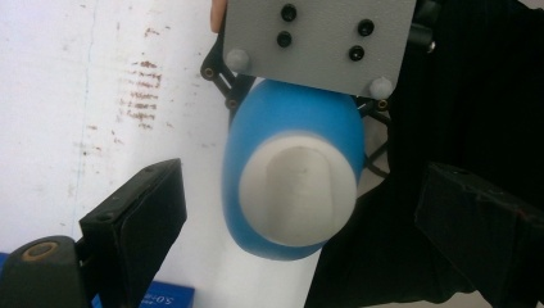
is the camera less than 10 cm away from point column 3, row 203
[A] Yes [B] No
Answer:
B
In this picture, how far from the camera is point column 217, row 99?
[A] 61 cm [B] 31 cm
Answer:
B
How much extra distance from the camera does point column 429, row 108 have compared with point column 513, row 162?
[A] 3 cm [B] 5 cm [C] 13 cm [D] 8 cm
Answer:
B
Given point column 53, row 57 and point column 409, row 259, return the one farther from the camera.
[A] point column 53, row 57 [B] point column 409, row 259
Answer:
B
How much is the distance from point column 3, row 203 to point column 53, row 57?
[A] 6 cm [B] 18 cm [C] 10 cm
Answer:
B
Tell me if point column 84, row 27 is nearer to the camera than 10 cm.
[A] No [B] Yes
Answer:
A
Kindly provide the distance between point column 409, row 259 and point column 513, row 162.
[A] 42 cm [B] 21 cm [C] 85 cm [D] 10 cm
Answer:
B
